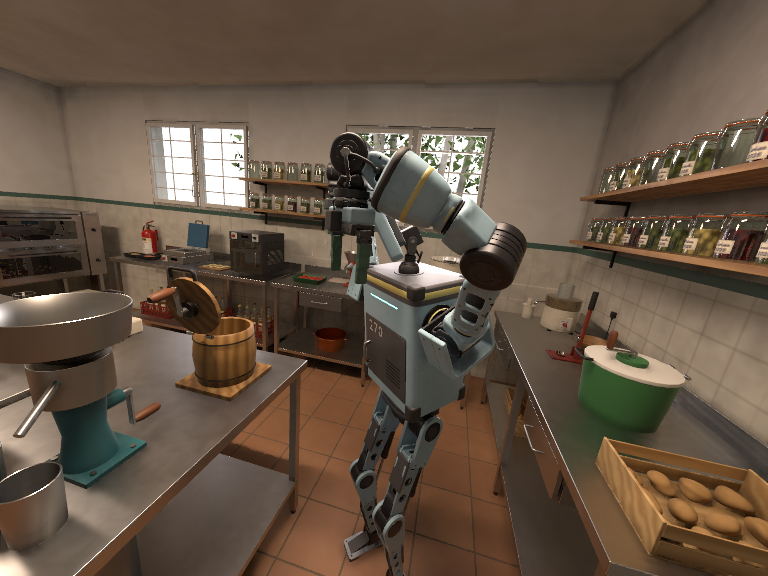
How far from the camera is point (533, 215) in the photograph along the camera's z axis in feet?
8.450

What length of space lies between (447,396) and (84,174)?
5.284 m

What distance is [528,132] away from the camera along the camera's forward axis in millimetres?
2448

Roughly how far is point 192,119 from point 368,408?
360.7 cm

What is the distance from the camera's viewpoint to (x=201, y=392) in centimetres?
102.4

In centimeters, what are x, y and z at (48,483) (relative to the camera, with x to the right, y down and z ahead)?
(-71.1, 41.4, 60.2)

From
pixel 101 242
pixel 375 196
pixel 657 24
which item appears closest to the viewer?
pixel 375 196

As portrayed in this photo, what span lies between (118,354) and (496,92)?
3.132 meters

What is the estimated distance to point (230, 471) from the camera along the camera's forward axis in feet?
4.808

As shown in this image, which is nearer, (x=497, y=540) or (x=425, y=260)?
(x=497, y=540)

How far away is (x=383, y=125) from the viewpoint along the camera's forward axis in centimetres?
271.3

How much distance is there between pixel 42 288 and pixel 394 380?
16.881 feet

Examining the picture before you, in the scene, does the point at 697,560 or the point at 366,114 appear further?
the point at 366,114

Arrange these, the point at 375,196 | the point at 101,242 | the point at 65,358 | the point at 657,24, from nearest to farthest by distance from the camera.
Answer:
the point at 375,196 < the point at 65,358 < the point at 657,24 < the point at 101,242

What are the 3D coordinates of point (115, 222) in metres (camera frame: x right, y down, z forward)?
(-3.547, -0.865, 3.756)

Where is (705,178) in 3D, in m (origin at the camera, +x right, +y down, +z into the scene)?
(1.149, -0.391, 1.016)

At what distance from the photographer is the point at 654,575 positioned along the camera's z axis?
600 millimetres

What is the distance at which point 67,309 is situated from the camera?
0.722 metres

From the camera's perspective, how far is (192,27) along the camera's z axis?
2042 mm

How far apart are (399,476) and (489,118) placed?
9.051 ft

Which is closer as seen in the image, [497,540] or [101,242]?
[497,540]

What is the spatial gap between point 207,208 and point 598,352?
392.6 centimetres

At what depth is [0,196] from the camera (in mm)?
3187
